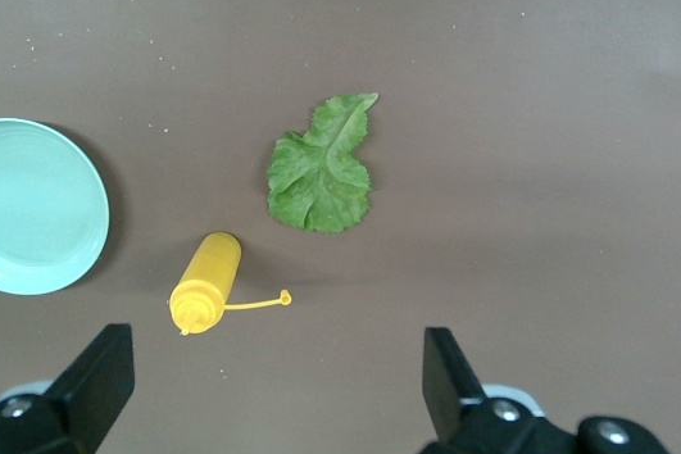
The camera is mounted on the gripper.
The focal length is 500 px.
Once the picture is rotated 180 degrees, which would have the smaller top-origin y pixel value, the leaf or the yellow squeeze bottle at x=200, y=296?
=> the yellow squeeze bottle
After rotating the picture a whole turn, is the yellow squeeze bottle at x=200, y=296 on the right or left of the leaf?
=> left
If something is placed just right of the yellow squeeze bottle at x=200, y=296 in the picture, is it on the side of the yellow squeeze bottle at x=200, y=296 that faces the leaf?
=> yes
